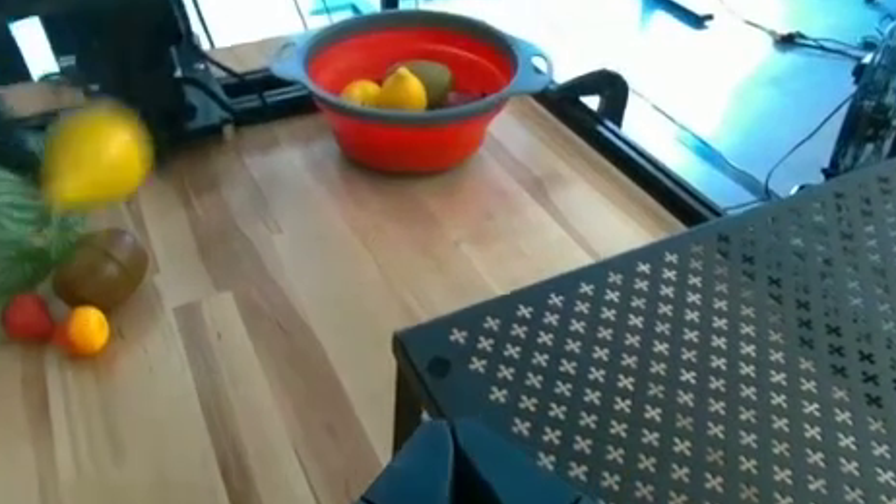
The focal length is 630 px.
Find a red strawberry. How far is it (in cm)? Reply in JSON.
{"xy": [26, 315], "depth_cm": 42.7}
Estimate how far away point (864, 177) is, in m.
0.33
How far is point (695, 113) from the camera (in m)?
2.43
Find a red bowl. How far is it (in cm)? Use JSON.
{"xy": [396, 140], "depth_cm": 51.9}
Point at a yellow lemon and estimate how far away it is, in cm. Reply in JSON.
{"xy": [99, 142], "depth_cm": 28.1}
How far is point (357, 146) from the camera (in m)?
0.54
